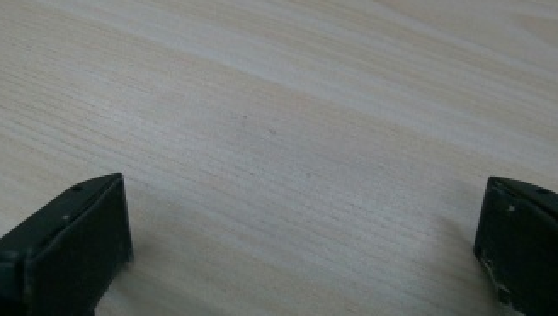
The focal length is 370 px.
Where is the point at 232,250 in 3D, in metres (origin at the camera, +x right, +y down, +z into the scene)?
(-0.013, 0.025, 0.100)

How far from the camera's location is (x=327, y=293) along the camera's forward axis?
0.096 m

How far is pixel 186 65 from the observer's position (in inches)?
5.10

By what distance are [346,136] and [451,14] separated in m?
0.072

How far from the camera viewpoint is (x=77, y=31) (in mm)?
136

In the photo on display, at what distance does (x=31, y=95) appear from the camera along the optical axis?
0.122 metres

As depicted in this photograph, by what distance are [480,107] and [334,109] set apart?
49 millimetres

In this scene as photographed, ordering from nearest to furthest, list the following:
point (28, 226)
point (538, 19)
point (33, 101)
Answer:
point (28, 226), point (33, 101), point (538, 19)

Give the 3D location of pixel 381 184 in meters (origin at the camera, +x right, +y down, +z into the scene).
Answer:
(0.030, 0.008, 0.110)

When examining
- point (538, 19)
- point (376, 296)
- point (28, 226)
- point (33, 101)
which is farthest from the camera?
point (538, 19)

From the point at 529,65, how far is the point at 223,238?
12.3 cm

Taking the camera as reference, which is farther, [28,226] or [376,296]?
[376,296]

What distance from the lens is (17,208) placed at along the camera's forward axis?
0.103 meters

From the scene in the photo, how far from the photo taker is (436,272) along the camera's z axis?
0.325ft

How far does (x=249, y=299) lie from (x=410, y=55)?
10.0 cm

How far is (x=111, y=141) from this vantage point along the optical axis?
0.114m

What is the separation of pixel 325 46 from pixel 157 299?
10.0 centimetres

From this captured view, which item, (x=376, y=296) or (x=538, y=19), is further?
(x=538, y=19)

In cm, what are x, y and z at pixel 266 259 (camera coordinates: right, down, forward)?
(-0.3, 2.7, 9.9)

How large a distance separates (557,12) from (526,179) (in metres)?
0.078

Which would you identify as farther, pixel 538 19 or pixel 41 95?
pixel 538 19

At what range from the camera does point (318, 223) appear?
0.104m

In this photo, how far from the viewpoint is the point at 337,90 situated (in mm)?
126
